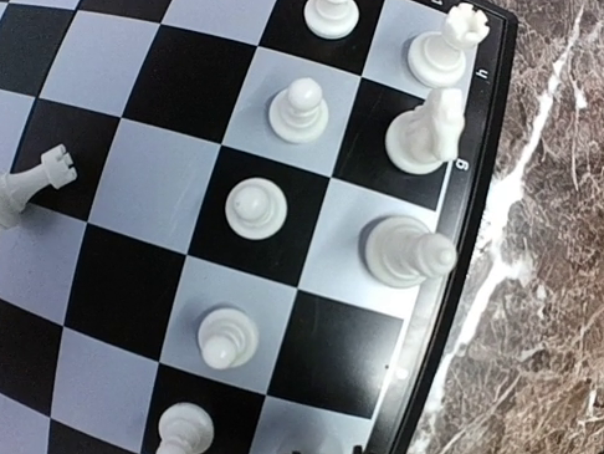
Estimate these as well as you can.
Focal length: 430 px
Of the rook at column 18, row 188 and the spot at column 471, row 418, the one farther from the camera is the spot at column 471, row 418.
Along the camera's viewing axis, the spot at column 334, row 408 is 11 cm out.
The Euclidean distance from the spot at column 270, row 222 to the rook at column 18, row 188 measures 7 cm.
